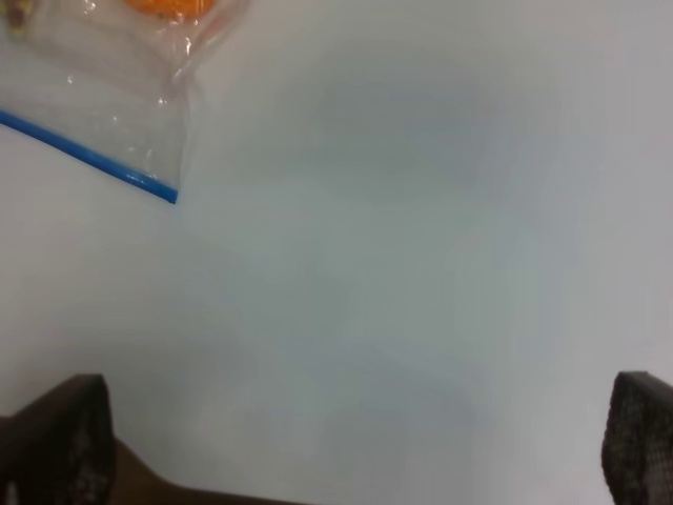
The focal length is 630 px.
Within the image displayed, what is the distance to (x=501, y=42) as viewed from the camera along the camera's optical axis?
0.43 metres

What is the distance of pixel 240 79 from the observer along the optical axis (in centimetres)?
44.7

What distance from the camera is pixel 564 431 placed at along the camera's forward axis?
0.35 m

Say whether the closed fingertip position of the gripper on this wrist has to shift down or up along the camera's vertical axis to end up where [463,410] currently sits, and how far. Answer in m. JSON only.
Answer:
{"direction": "down", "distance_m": 0.057}

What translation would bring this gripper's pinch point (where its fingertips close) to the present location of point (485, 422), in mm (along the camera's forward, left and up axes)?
(236, -79, -62)

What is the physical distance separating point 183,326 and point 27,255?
0.392ft

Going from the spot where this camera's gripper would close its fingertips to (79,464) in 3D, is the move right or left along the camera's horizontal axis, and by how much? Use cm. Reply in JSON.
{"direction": "left", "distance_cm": 4.7}

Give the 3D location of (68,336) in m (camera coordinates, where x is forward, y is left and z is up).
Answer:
(0.396, 0.165, -0.050)

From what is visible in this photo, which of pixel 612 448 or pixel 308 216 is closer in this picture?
pixel 612 448

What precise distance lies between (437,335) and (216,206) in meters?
0.17

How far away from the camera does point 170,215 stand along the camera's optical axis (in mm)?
419

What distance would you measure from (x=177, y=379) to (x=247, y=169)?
0.467 ft

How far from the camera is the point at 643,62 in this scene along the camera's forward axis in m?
0.42

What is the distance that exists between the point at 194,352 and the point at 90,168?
15.4cm

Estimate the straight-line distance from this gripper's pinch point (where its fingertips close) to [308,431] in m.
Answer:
0.25

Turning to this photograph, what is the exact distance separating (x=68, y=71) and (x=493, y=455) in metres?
0.39

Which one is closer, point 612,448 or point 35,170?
point 612,448

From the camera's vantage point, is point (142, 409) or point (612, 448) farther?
point (142, 409)

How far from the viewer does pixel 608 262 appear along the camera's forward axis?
377 millimetres

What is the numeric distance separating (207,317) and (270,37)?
204 millimetres

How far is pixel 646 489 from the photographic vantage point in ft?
0.34

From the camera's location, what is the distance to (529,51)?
1.406 feet

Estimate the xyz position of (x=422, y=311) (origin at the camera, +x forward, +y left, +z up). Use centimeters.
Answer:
(37.8, -5.2, -3.4)

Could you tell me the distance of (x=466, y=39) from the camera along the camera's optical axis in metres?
0.44

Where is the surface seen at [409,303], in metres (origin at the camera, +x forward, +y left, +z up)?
(0.380, -0.045, -0.029)
